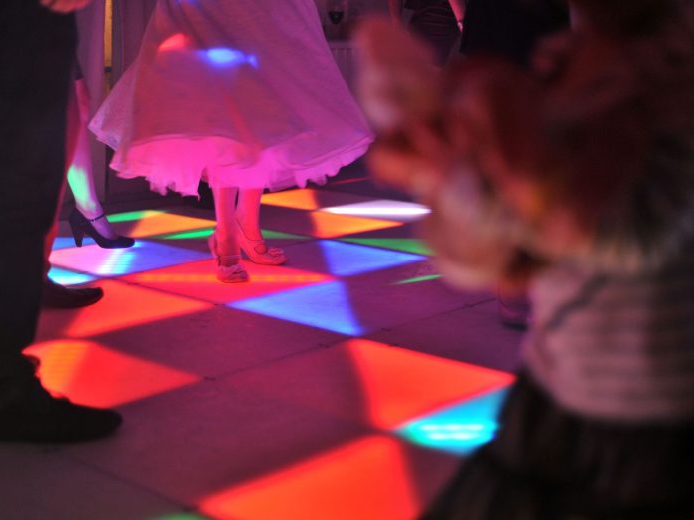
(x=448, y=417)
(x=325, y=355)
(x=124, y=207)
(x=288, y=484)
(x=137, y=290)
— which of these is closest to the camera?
(x=288, y=484)

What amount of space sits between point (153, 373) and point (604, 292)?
1572 mm

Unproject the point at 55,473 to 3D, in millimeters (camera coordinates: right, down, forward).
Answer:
(-496, 363, 1766)

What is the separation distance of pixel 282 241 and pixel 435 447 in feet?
6.40

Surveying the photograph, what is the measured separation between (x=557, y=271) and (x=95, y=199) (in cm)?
267

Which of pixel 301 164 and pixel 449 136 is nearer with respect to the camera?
pixel 449 136

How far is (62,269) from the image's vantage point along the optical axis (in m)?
3.24

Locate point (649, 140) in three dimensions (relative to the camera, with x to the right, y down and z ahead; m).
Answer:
(0.23, -0.09, 0.79)

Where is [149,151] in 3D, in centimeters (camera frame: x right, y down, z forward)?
(-57, -32, 302)

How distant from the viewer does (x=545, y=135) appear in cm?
78

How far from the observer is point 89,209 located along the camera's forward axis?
11.1 ft

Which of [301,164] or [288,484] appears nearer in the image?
[288,484]

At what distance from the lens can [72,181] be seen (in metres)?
3.23

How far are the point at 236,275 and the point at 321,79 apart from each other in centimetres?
66

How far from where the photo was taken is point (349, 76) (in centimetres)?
588

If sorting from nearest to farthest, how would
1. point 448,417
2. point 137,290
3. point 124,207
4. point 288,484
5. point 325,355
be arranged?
point 288,484
point 448,417
point 325,355
point 137,290
point 124,207

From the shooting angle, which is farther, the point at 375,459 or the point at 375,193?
the point at 375,193

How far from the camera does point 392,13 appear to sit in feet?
12.0

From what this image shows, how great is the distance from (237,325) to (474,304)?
680mm

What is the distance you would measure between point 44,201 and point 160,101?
1.19 meters

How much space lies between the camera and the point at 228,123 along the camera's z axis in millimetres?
2939

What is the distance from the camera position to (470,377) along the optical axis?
89.9 inches

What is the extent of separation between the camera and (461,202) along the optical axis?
0.81m
